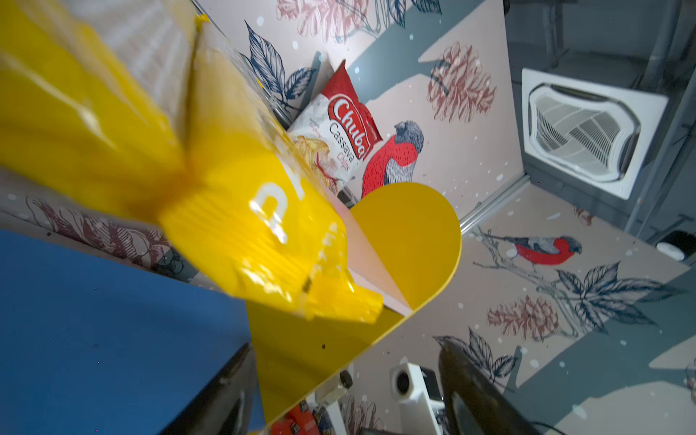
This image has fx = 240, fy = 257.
the red pack @ [334, 133] is the destination; in depth from the camera, the yellow pack @ [237, 204] goes farther
Horizontal direction the red pack @ [334, 133] must be moved in the image to align with the gripper: right.
Best lateral move for the gripper to line up with the yellow pack @ [237, 204]: left.
Vertical direction of the red pack @ [334, 133] from the yellow pack @ [237, 204] in the frame: up
